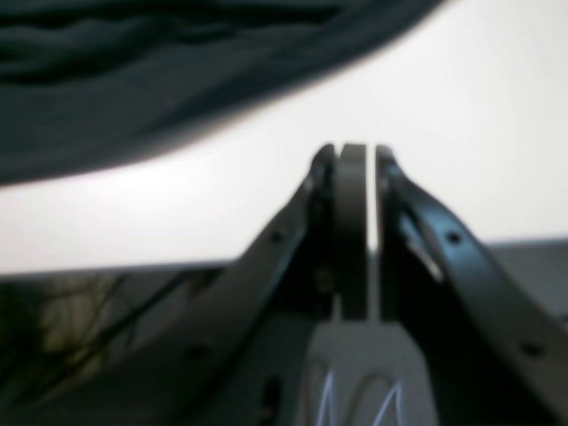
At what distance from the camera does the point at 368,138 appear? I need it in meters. About 0.207m
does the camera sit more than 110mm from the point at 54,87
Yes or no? Yes
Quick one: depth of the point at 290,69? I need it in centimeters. About 22.8cm
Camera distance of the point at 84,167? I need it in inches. About 8.7in
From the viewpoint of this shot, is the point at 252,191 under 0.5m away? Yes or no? Yes
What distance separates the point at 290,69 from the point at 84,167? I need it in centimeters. About 11.1cm
